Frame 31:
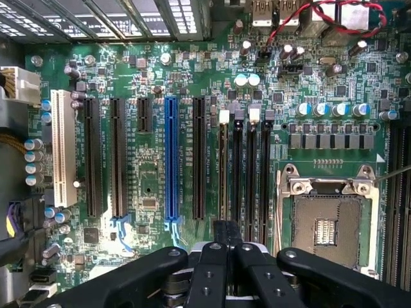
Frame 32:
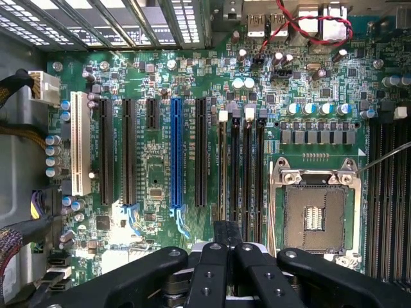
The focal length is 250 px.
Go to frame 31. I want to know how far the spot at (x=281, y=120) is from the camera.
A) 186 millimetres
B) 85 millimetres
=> A
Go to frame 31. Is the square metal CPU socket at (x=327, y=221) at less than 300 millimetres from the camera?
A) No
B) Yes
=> B
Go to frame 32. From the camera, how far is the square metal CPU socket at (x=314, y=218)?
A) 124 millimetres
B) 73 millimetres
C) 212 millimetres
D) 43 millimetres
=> C
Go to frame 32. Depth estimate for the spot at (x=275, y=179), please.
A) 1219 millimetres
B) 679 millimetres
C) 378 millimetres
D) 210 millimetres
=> D
